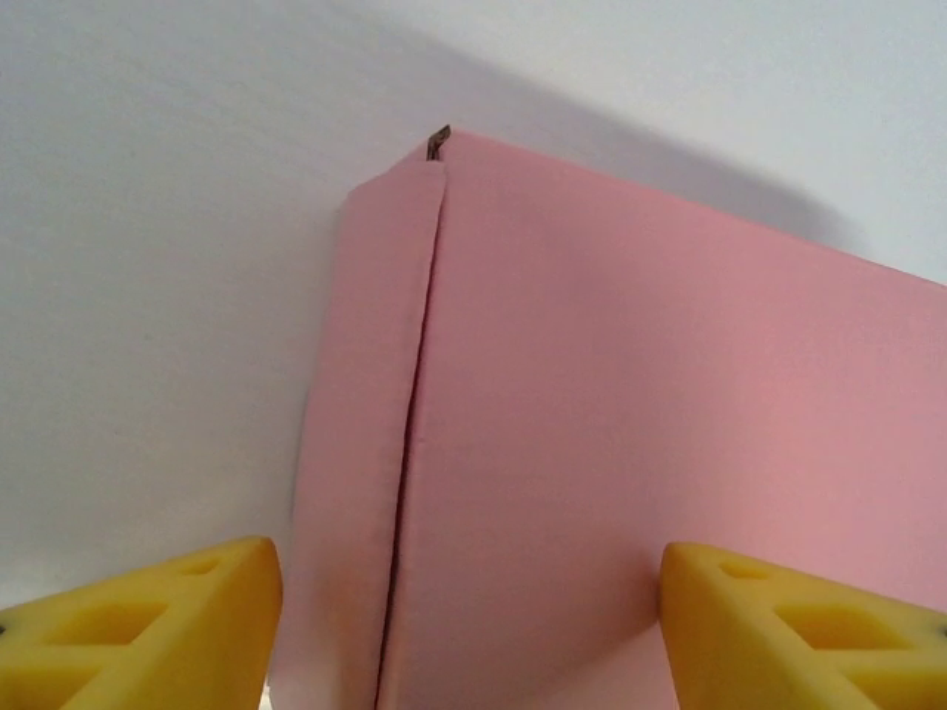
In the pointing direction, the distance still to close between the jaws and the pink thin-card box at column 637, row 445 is 1cm.
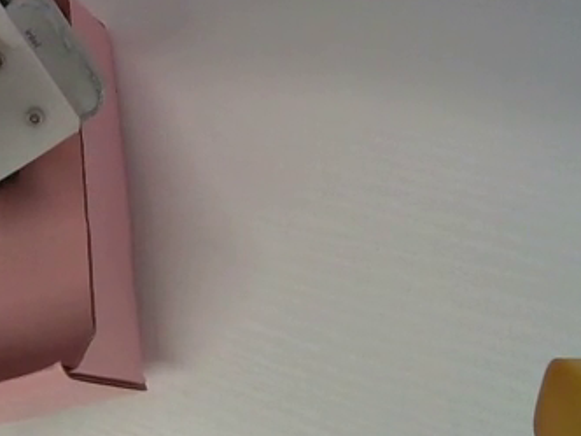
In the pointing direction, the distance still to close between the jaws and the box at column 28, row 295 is 16cm.
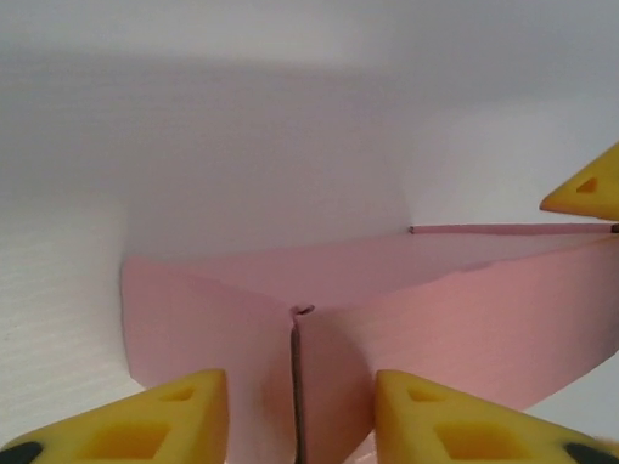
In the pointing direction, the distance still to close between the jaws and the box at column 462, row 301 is 2cm.
